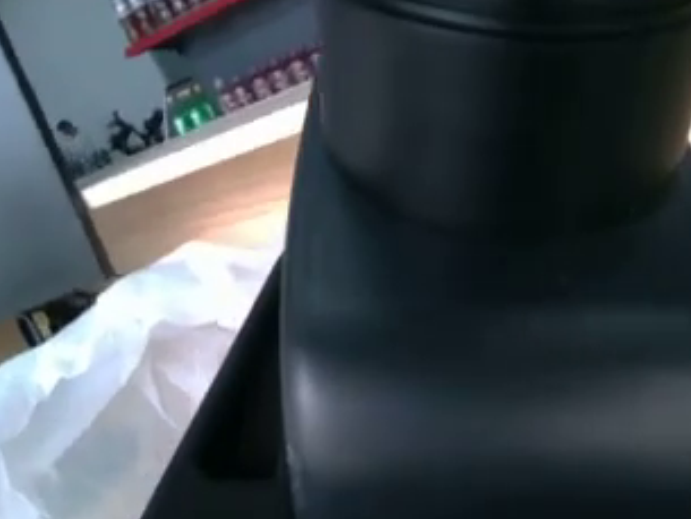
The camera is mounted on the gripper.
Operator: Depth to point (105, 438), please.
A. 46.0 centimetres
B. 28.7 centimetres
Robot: A
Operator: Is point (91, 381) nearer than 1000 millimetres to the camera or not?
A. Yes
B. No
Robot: A
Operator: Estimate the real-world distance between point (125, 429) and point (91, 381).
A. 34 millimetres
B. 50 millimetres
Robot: B
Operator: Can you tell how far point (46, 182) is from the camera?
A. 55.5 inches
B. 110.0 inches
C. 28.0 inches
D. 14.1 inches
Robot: C
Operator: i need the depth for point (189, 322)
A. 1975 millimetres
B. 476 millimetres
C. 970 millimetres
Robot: B
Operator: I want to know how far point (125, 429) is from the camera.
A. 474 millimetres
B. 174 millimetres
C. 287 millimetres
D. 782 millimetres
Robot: A
